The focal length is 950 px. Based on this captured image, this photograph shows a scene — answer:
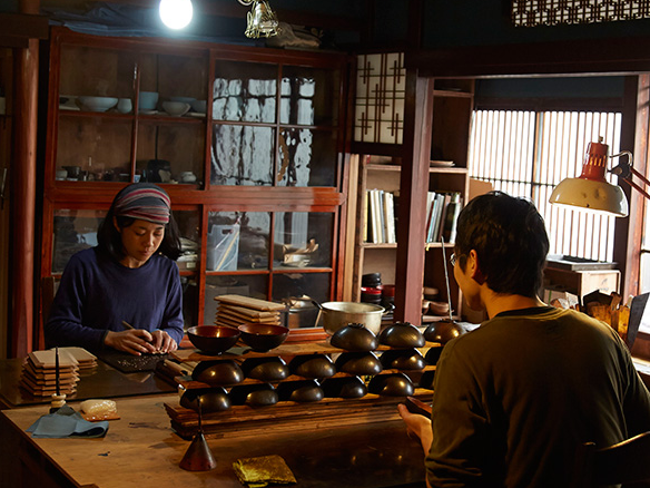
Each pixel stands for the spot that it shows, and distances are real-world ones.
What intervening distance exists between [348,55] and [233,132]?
101 cm

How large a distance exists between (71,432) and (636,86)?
4.01 meters

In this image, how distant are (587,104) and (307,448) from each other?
153 inches

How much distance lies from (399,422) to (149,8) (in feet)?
12.4

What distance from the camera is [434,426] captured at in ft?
7.07

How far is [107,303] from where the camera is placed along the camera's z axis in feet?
12.8

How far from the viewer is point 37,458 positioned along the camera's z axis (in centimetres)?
271

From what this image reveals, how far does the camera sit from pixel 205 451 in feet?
8.12

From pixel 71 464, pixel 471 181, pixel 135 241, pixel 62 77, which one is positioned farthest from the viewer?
pixel 471 181

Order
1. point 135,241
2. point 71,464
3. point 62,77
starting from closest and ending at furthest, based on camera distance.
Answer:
point 71,464 < point 135,241 < point 62,77

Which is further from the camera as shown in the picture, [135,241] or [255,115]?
[255,115]

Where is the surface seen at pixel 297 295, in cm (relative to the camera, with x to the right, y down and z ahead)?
(-19, 36, 653)

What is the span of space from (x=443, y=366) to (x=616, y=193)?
1770 mm

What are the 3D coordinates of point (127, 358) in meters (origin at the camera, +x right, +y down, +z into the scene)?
(-0.73, 0.42, 3.57)

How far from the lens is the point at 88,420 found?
2811mm

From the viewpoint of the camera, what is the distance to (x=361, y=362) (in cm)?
301

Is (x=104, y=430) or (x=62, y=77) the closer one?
(x=104, y=430)

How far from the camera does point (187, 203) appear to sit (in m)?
6.00

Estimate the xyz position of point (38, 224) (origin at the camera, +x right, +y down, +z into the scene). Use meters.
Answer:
(-1.67, -0.12, 5.63)

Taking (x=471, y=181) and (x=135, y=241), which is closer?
(x=135, y=241)

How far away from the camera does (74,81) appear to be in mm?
5705

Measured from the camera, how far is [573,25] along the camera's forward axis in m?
5.01

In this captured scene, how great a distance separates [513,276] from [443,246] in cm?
442
